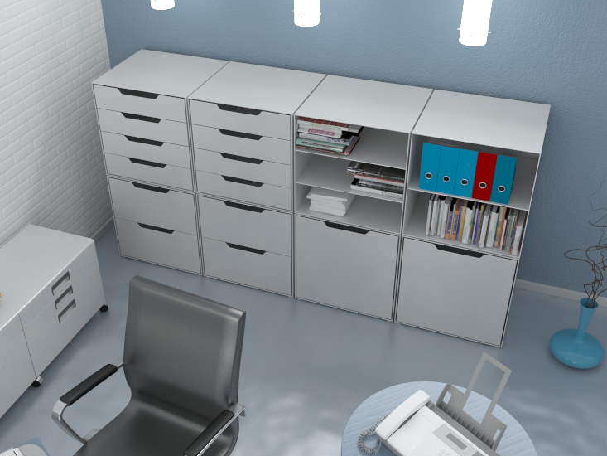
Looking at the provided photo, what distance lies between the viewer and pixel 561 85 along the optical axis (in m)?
3.58

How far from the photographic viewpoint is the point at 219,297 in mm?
4182

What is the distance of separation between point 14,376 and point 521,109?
8.91ft

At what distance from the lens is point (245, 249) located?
4.52 metres

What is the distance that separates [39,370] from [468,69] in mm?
2597

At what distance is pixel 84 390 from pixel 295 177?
154 centimetres

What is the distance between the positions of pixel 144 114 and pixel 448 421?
7.56 feet

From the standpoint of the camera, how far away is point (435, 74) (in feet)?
12.3

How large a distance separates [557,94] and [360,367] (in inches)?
65.3

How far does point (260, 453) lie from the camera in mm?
3293

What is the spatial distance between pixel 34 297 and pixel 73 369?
1.60 ft

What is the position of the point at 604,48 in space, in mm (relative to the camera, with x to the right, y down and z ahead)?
(1389, -828, 3418)

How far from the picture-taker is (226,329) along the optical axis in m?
2.65

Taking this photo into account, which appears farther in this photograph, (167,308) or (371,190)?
(371,190)

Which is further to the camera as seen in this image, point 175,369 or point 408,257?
point 408,257

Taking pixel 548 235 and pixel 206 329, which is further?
pixel 548 235

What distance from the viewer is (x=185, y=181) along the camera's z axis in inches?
157

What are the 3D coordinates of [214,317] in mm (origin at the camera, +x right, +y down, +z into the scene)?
(-321, 325, 2656)

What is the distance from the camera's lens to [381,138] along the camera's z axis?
3731 mm

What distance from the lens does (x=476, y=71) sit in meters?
3.68

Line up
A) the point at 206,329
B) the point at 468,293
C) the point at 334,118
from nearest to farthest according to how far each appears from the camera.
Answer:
the point at 206,329, the point at 334,118, the point at 468,293

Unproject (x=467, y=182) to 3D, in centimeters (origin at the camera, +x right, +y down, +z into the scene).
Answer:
(76, -21, 342)

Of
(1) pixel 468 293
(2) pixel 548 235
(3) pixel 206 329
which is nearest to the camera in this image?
(3) pixel 206 329
